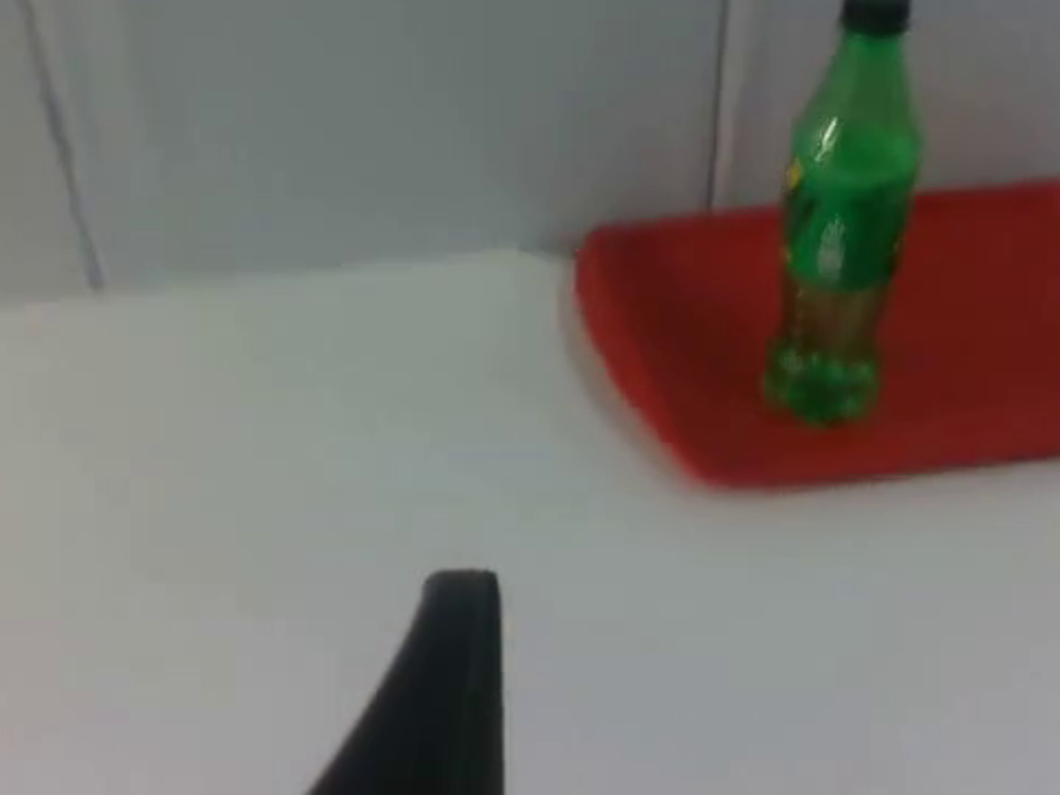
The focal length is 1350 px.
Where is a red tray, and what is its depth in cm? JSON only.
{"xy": [1017, 327], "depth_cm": 79.6}
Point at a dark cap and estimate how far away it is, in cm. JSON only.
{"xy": [875, 3], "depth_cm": 60.5}
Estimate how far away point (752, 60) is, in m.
0.832
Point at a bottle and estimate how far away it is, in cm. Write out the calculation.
Pixel: (856, 144)
Edge pixels: (784, 189), (906, 212)
Apparent size = √((906 - 784)² + (212 - 189)²) = 124 px
True size ≈ 5.7 cm
Distance from the camera = focal length × true size / apparent size = 1350 × 5.7 / 124 = 62.1 cm
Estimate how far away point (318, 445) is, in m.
0.720
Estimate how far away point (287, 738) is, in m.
0.560
